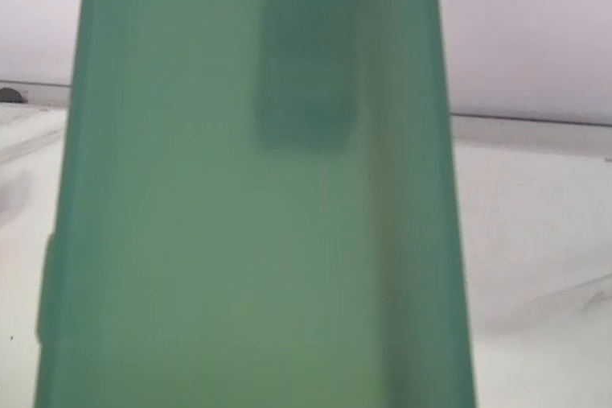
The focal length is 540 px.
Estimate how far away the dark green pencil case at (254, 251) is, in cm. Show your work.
True span ≈ 6.9 cm
Opposite edges: (47, 251), (460, 251)
Span in the image = 460 − 47 = 413 px
Distance from the camera = focal length × true span ÷ span in the image = 540 × 6.9 ÷ 413 = 9.0 cm
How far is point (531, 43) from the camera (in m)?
0.265
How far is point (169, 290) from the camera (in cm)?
9.0
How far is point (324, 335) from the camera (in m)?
0.085
